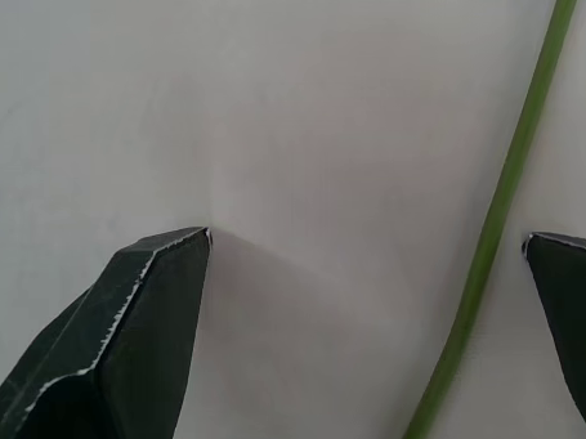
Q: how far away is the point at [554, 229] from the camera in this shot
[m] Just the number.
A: 0.098
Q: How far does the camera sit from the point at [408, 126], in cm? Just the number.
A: 10.7
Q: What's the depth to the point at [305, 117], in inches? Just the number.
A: 4.3
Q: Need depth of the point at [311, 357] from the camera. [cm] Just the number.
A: 10.1
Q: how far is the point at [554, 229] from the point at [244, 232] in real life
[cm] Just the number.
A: 6.3
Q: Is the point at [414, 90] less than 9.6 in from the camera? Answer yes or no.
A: Yes
